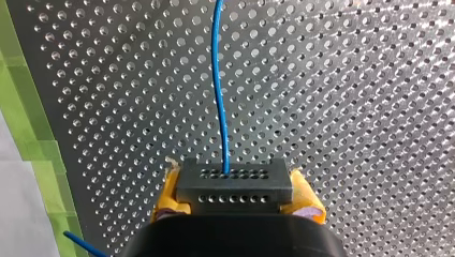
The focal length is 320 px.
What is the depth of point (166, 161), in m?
0.413
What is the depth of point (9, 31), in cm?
34.6
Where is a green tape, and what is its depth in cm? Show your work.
Location: (40, 155)
Endpoints: (14, 139), (50, 126)
Span in the image = √((50 - 14)² + (139 - 126)²) = 38 px
Actual span ≈ 5.0 cm
Depth = focal length × actual span / span in the image = 320 × 5.0 / 38 = 42.1 cm
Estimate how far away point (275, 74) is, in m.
0.368
